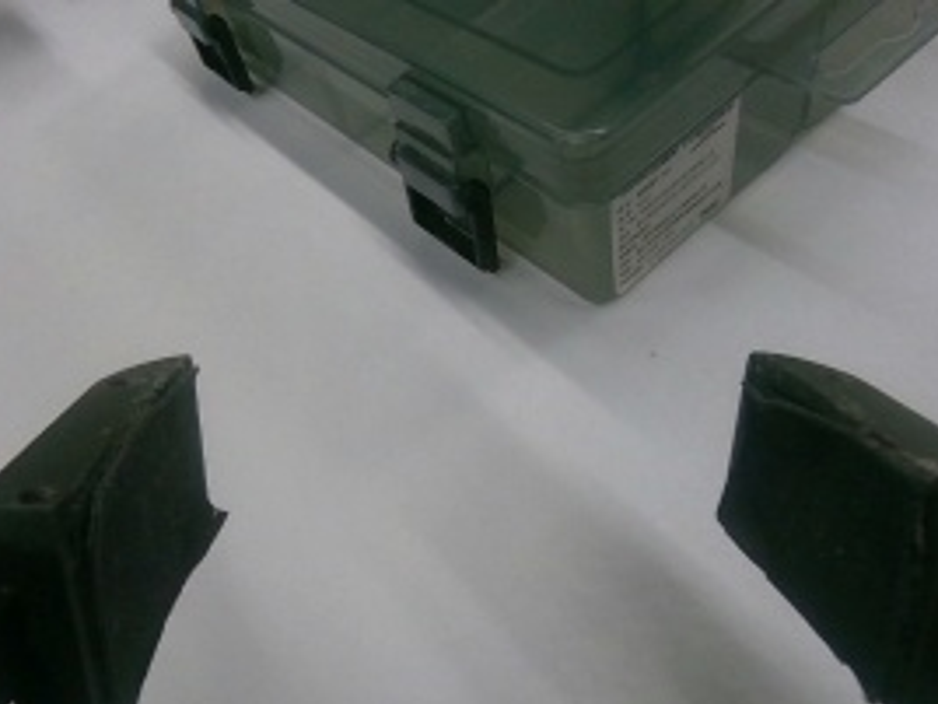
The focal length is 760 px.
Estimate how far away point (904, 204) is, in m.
0.157
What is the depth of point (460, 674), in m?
0.129
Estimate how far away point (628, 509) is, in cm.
13.6
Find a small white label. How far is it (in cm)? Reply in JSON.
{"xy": [677, 197], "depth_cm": 15.1}
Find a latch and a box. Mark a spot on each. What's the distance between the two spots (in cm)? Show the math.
Latch: pixel (435, 159), depth: about 15.6 cm
Box: pixel (575, 120), depth: about 12.9 cm
Offset across the image: about 2.3 cm
Depth offset = 15.6 - 12.9 = 2.7 cm
Straight-line distance = sqrt(offset across the image^2 + depth offset^2) = sqrt(2.3^2 + 2.7^2) = 3.5 cm
